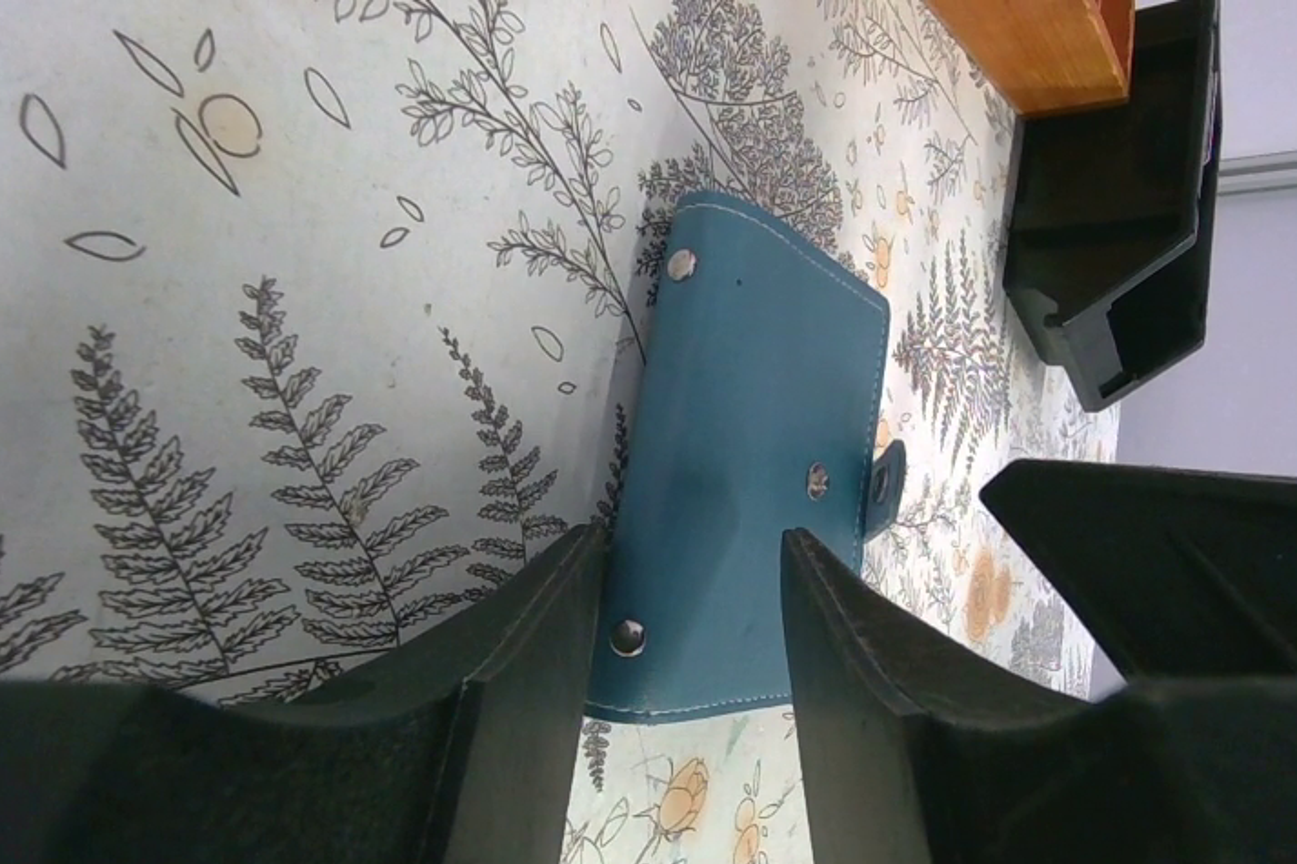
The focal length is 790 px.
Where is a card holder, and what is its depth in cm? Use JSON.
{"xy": [754, 468], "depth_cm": 16.6}
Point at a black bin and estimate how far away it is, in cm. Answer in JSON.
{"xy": [1114, 191], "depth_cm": 34.9}
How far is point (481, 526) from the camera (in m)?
0.131
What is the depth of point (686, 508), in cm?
15.0
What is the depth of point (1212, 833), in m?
0.031
